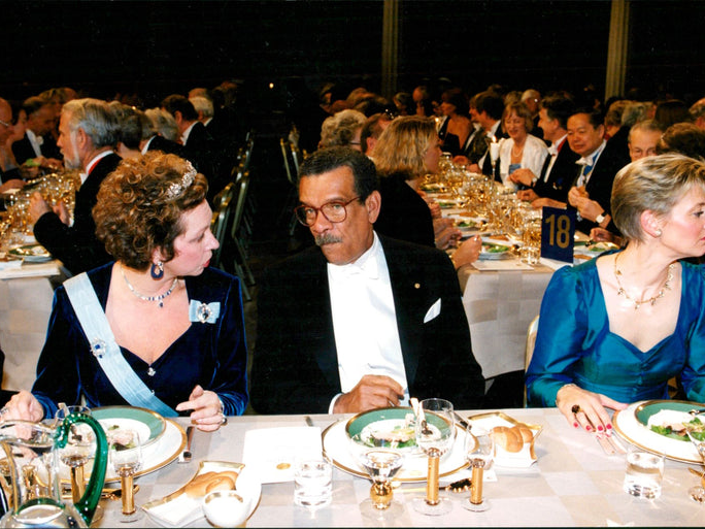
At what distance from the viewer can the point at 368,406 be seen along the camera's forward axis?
1.96 meters

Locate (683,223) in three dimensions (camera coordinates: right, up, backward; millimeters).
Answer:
(940, 117, -2015)

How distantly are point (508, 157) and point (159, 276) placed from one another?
502cm

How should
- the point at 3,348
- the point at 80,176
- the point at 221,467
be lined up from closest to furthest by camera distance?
the point at 221,467 < the point at 3,348 < the point at 80,176

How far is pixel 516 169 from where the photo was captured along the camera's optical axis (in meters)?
5.94

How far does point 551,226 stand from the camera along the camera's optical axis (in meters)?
3.54

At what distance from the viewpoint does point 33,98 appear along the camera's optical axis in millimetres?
7870

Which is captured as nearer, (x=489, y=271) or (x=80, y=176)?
(x=489, y=271)

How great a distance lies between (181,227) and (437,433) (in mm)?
949

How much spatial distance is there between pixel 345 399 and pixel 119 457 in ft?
2.75

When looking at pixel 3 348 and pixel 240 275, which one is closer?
pixel 3 348

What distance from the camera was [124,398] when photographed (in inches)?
79.3

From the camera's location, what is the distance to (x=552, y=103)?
19.4ft

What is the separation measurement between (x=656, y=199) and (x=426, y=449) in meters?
1.10

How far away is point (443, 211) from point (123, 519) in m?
3.84

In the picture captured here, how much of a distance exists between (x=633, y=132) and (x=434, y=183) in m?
2.11

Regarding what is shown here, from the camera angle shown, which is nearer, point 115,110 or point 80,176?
point 115,110

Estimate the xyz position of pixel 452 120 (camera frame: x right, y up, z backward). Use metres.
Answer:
(1.24, 1.79, -8.73)

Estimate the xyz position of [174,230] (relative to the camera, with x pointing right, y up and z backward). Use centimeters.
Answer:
(-50, 10, -198)

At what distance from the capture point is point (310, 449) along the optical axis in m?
1.57

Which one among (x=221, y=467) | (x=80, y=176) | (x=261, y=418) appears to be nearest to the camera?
(x=221, y=467)

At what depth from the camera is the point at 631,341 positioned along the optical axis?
214 cm

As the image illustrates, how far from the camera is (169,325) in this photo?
2.13 metres
